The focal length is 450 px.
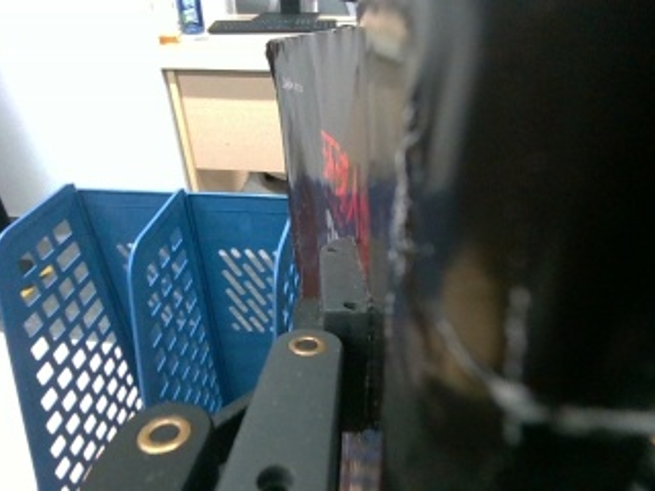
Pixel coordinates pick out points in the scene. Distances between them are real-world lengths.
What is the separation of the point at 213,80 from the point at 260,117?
18.1cm

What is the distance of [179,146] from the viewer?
151.7 cm

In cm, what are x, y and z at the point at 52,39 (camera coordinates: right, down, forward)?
(-83.3, -62.3, 133.2)

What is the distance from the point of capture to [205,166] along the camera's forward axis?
1.586 m

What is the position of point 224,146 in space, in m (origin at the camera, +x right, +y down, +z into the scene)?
(-0.356, -0.342, 1.529)

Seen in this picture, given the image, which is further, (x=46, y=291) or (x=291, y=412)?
(x=46, y=291)

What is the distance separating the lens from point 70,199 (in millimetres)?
309

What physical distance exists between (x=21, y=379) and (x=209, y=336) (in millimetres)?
133

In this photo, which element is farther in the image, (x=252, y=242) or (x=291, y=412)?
(x=252, y=242)

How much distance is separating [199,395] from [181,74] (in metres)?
1.271

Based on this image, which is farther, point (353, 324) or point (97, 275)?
point (97, 275)

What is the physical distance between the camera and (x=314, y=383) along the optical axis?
66mm

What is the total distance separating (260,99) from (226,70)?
0.133 m

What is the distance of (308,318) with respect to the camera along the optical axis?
0.094 meters

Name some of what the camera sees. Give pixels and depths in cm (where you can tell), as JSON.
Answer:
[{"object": "rack", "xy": [170, 297], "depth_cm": 29.3}, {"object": "book", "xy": [551, 254]}]

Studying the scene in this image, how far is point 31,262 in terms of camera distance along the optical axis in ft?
0.931

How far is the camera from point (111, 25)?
4.299 feet

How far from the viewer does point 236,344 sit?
390 mm
